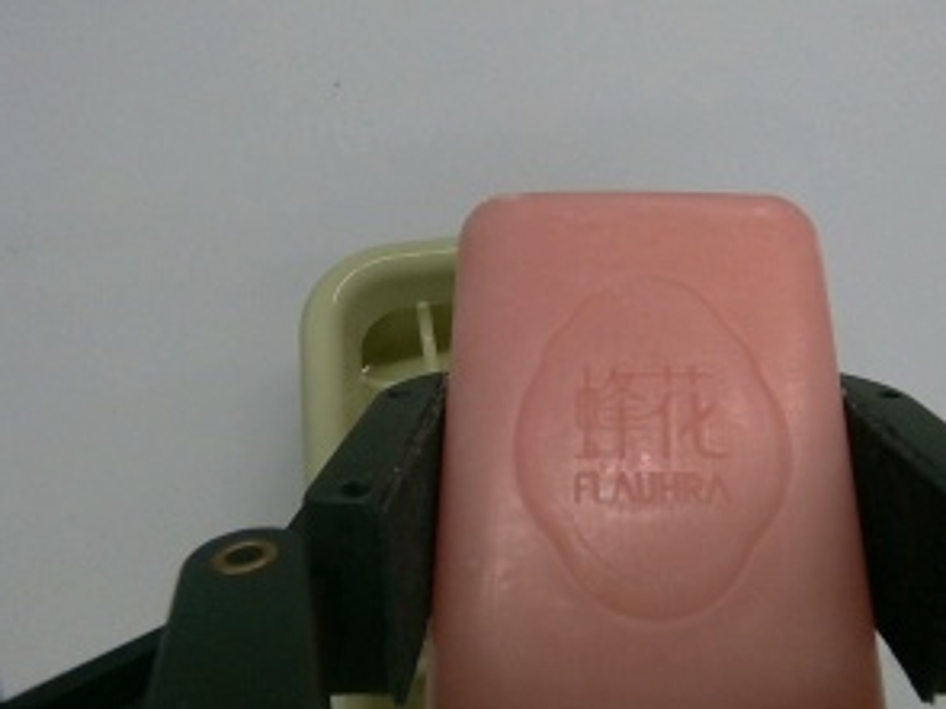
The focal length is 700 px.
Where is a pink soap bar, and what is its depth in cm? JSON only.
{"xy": [652, 620], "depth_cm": 6.7}
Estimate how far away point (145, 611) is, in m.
0.145
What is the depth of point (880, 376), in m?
0.183
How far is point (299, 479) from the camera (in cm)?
15.9
